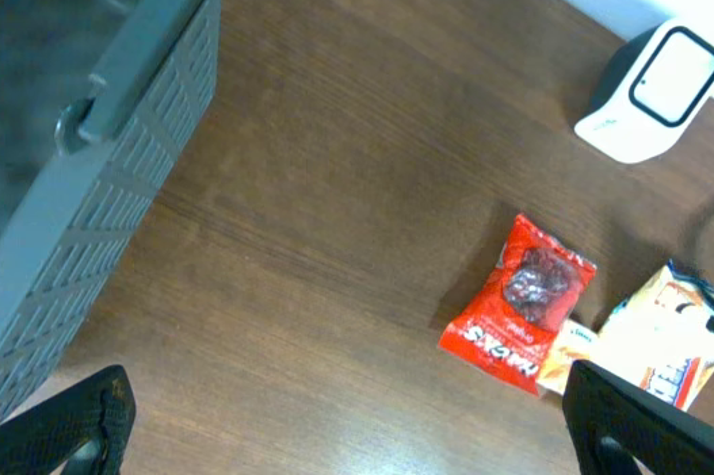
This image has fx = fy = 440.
Q1. Compute the distance along the gripper's forward axis from the finger tips to the red packet.
A1. 286 mm.

Q2. Compute the distance along the gripper's forward axis from the finger tips to the grey basket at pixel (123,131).
A2. 94 mm.

Q3. Which way, up or down in the wrist camera picture, should the jaws move so they point straight at the grey basket?
A3. Up.

Q4. What lateral correction lines the TCP up with the red packet?
A4. 153 mm to the right.

